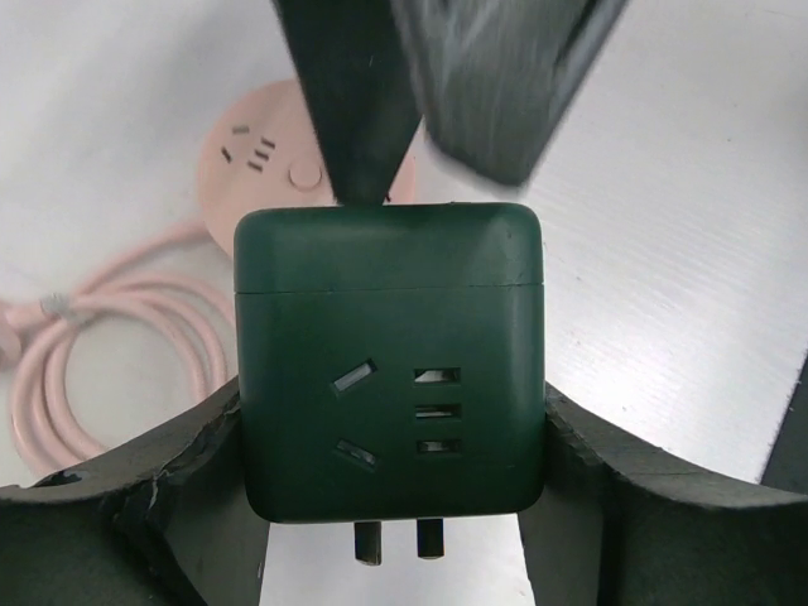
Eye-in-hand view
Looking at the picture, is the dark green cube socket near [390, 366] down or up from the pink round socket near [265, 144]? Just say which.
down

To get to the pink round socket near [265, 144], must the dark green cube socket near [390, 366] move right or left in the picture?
left

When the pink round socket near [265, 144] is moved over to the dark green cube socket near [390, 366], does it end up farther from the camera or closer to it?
closer

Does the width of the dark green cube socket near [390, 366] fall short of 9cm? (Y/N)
Y

